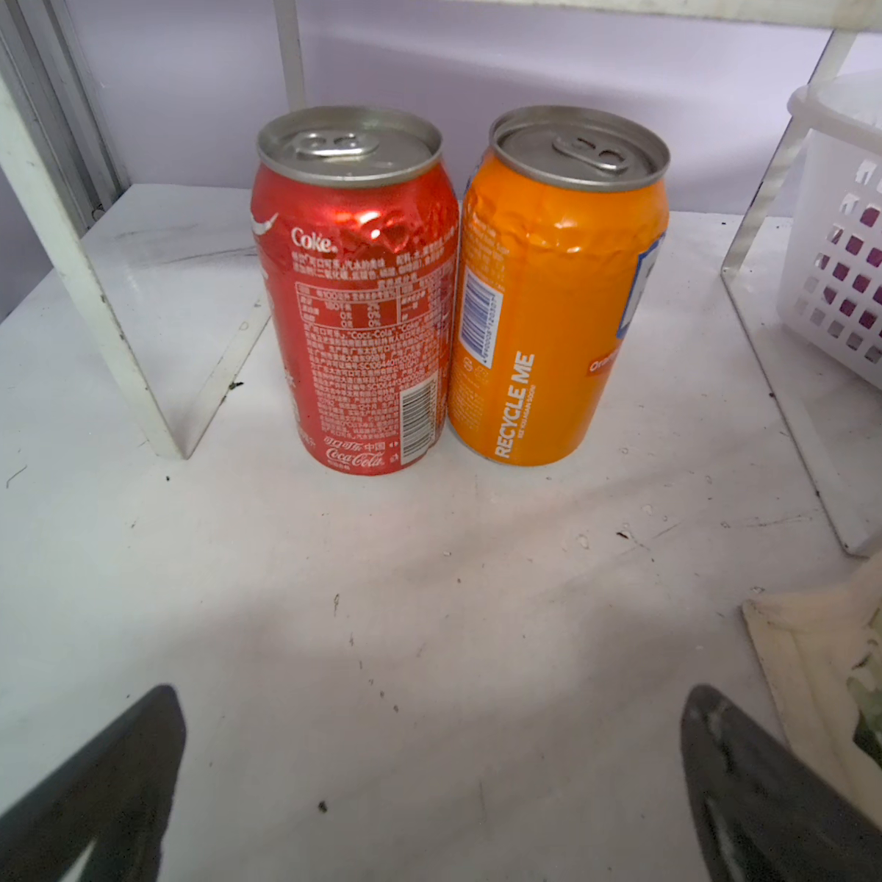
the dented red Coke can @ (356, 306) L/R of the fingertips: left
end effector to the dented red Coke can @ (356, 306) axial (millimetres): 87
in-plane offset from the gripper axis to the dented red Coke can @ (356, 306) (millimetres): 23 left / 53 up
